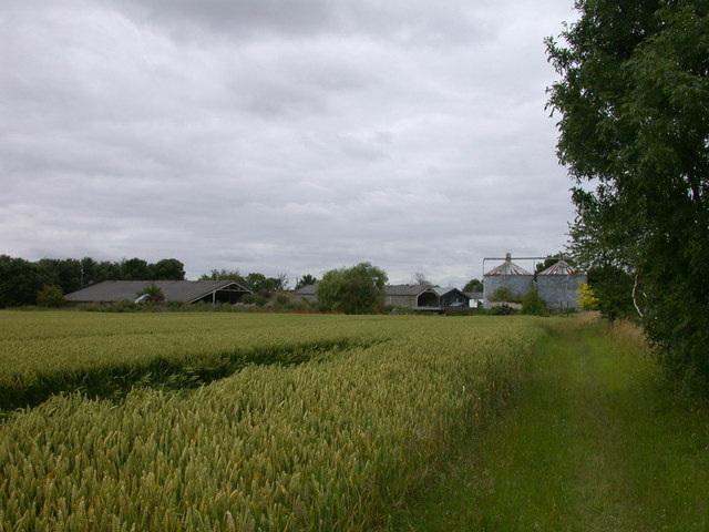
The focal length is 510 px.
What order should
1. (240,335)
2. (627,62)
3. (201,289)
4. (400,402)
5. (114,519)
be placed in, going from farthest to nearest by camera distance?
(201,289) > (240,335) > (627,62) > (400,402) > (114,519)

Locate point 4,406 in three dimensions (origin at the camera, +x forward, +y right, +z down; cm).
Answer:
(739, -509, 204)

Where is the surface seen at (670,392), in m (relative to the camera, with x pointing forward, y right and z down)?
(9.64, 6.01, 2.41)

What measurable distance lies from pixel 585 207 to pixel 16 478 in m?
9.93

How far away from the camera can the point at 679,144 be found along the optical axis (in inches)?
285

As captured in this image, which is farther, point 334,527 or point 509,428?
point 509,428

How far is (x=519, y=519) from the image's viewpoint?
4859mm

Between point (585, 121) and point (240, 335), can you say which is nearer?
point (585, 121)

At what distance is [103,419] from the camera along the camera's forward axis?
4156mm

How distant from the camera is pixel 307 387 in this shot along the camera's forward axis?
578 centimetres

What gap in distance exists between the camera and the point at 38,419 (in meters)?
4.01

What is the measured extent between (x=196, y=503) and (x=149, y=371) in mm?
7421

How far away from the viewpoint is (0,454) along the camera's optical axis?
3.28 m

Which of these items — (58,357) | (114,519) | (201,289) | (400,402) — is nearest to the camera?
(114,519)

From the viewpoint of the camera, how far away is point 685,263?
7.66 metres

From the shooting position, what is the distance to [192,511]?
8.41ft

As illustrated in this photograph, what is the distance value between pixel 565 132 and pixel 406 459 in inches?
276

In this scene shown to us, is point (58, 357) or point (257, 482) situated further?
point (58, 357)

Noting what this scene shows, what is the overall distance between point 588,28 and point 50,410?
389 inches

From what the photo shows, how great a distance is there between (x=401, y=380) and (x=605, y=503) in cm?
262

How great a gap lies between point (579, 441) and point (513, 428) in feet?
3.16

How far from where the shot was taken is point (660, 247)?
778 cm

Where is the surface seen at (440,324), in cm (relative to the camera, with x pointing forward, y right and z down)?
(2886, 488, 331)
